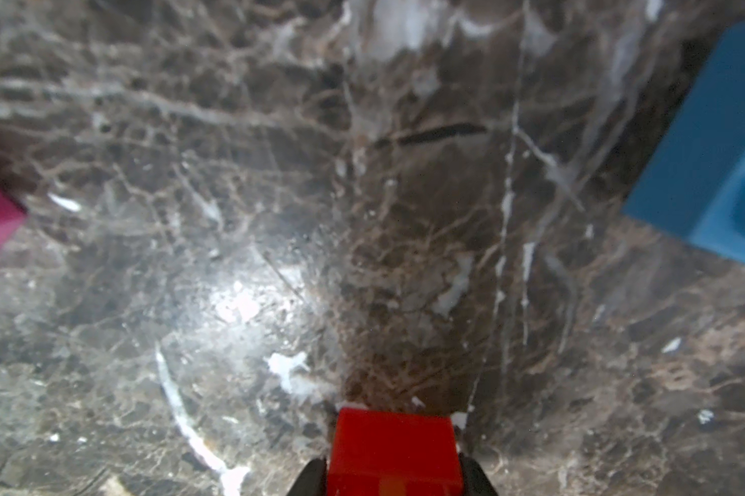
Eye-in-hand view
**Question:** Which one, up or down in the camera frame, makes the tool point straight at the square orange studded plastic brick? Reply in plain English.
**Answer:** Looks like up.

